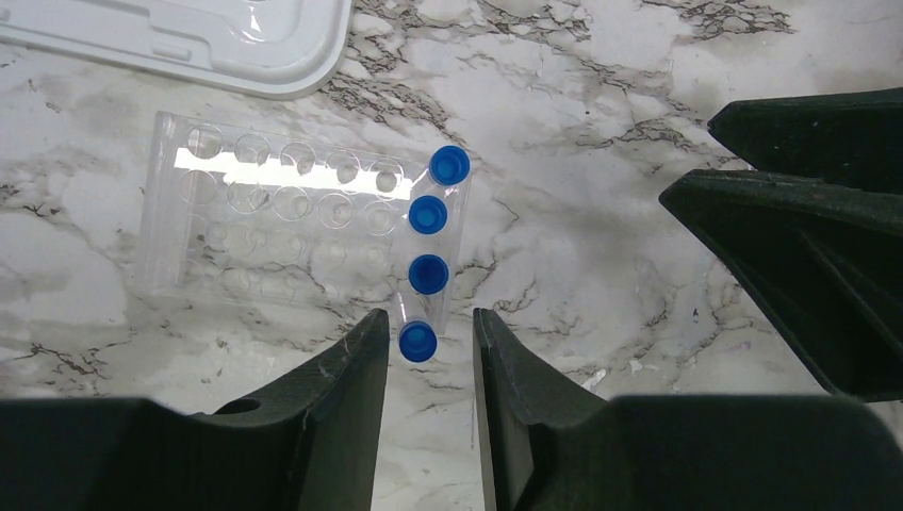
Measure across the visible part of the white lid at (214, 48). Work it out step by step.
Real size ~ 12.5 cm
Endpoints: (53, 48), (342, 48)
Size in the image = 342 - 53 = 289 px
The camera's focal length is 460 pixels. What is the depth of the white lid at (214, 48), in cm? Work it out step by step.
Distance = focal length * real size / size in the image = 460 * 12.5 / 289 = 19.9 cm
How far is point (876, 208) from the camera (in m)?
0.108
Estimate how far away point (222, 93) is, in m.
0.220
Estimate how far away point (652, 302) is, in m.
0.258
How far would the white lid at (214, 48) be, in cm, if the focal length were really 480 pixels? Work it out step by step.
Distance = focal length * real size / size in the image = 480 * 12.5 / 289 = 20.8 cm
